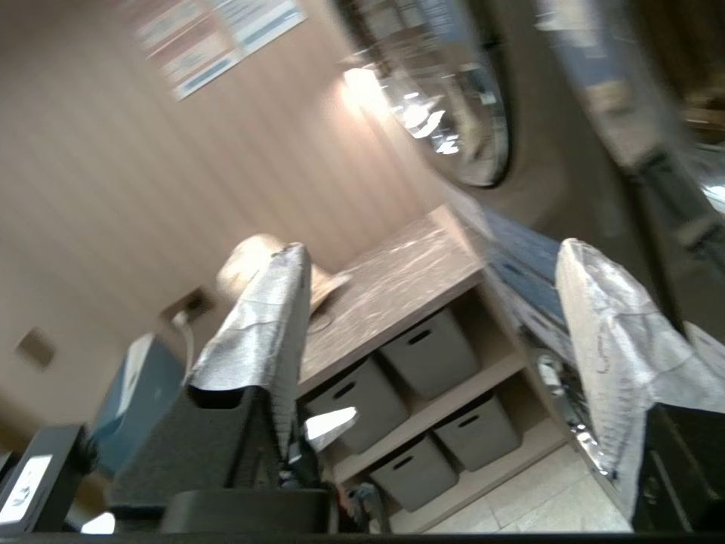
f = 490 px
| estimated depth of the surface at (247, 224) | 1.7 m |
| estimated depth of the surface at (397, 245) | 1.8 m |
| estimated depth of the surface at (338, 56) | 1.5 m |
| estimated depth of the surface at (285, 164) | 1.7 m |
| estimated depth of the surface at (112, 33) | 1.4 m |
